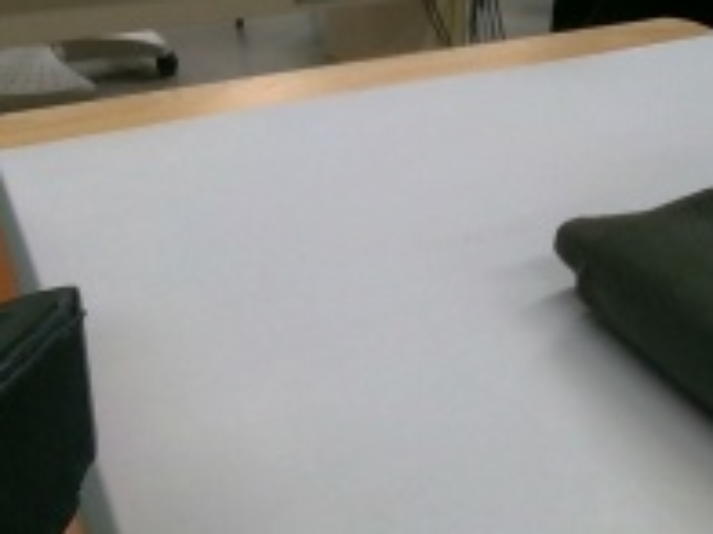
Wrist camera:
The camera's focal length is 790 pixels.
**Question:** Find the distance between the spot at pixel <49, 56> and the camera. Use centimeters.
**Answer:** 183.0 cm

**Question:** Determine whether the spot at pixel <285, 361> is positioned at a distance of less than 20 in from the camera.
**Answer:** yep

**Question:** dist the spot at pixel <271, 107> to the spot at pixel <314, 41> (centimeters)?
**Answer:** 198.4 cm

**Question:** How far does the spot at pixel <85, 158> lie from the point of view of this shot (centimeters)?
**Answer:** 40.8 cm

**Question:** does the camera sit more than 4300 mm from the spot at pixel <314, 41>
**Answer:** nope

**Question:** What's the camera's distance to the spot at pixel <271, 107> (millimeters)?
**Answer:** 471 mm

